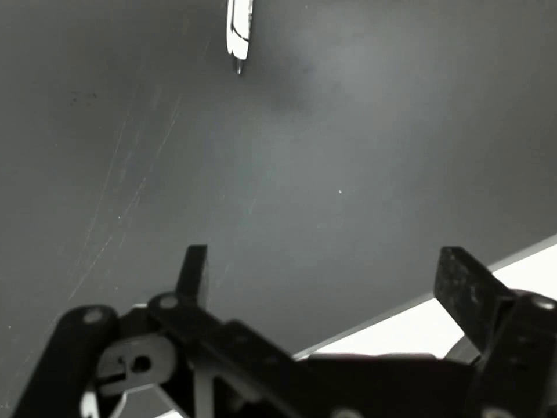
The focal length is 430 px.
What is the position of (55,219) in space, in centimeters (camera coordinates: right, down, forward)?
(-16.7, 0.8, 30.7)

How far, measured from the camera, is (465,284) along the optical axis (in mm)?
145

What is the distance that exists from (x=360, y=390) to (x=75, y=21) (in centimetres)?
26.6

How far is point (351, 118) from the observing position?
12.20 inches

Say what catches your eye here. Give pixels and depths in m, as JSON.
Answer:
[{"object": "pen", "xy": [238, 29], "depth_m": 0.269}]

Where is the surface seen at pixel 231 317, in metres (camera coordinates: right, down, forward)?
(-0.041, 0.096, 0.372)

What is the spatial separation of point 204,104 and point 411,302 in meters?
0.255

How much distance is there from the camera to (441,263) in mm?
164

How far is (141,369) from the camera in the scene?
0.112 m

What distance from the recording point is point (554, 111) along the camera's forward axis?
33.3cm

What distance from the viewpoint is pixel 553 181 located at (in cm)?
36.1

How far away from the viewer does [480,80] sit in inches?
12.32

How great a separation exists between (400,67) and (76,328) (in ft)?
0.888

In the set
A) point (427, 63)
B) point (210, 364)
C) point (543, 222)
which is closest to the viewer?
point (210, 364)

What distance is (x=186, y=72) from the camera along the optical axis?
10.91 inches

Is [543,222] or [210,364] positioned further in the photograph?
[543,222]

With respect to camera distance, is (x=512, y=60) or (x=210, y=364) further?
(x=512, y=60)

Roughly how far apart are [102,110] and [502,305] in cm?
25.5
